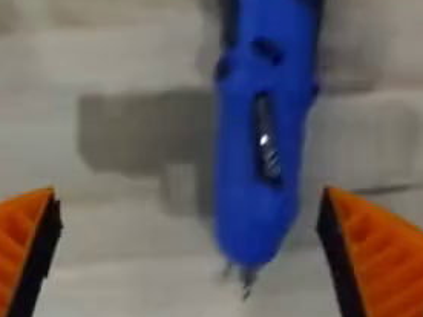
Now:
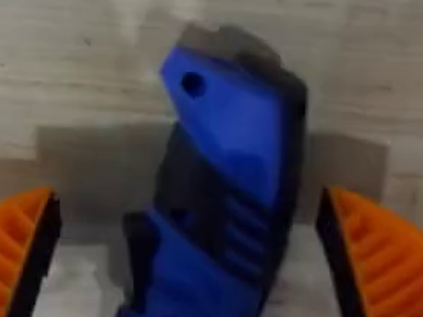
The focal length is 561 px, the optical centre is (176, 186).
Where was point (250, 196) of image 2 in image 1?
out of view
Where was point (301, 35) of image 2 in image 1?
out of view
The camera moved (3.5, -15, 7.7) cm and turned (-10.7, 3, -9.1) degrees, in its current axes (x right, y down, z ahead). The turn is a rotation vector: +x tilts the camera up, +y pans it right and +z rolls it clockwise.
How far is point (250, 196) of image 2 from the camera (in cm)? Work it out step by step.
Same point in image 1: out of view, so can't triangulate
Estimated depth ≈ 17.0 cm
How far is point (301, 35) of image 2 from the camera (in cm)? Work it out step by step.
Same point in image 1: out of view, so can't triangulate
Estimated depth ≈ 18.6 cm
